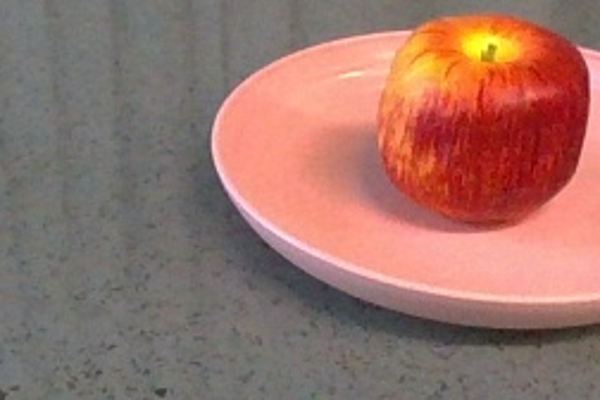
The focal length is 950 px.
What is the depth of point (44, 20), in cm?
52.3
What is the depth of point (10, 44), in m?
0.494
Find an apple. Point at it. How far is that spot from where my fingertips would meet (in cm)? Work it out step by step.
Where the fingertips would meet: pixel (382, 368), depth ≈ 10.2 cm
Apple: pixel (486, 94), depth ≈ 29.4 cm
Ahead = object depth − fingertip depth = 29.4 − 10.2 = 19.2 cm
Right of the fingertips ≈ 4.9 cm
Down from the fingertips ≈ -4.4 cm
Straight-line distance = √(ahead² + right² + down²) = √(19.2² + 4.9² + (-4.4)²) = 20.3 cm
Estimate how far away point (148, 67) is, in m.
0.466
